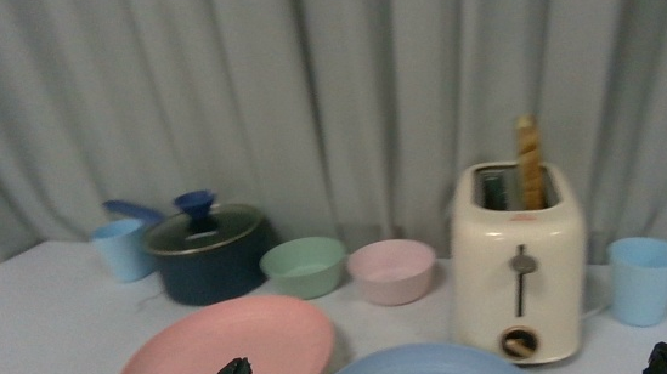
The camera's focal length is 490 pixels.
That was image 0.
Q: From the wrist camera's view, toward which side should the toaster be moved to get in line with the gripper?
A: Left
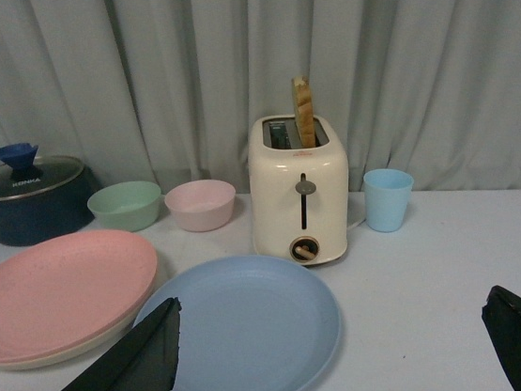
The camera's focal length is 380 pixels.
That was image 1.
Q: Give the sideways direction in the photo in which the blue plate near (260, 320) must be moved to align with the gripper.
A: Right
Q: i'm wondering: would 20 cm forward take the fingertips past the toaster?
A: No
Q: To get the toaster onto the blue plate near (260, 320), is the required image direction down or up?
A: Down
